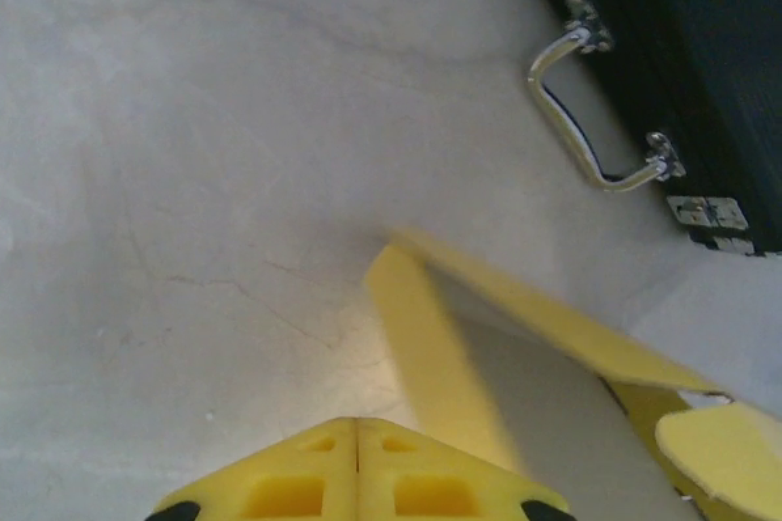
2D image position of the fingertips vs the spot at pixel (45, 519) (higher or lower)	higher
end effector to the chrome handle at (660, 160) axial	21.7 centimetres
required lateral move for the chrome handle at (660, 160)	right
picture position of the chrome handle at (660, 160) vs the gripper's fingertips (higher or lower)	higher
